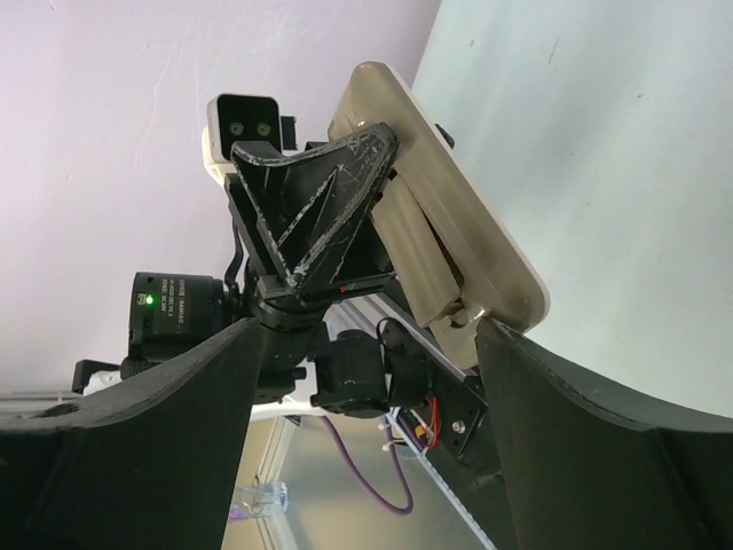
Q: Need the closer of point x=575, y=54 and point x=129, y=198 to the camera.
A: point x=575, y=54
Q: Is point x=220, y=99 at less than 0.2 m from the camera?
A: no
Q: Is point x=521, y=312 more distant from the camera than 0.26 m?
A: no
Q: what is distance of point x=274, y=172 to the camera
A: 0.223 m
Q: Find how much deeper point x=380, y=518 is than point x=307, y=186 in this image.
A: 0.383 m
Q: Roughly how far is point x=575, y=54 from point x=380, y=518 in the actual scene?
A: 0.592 m
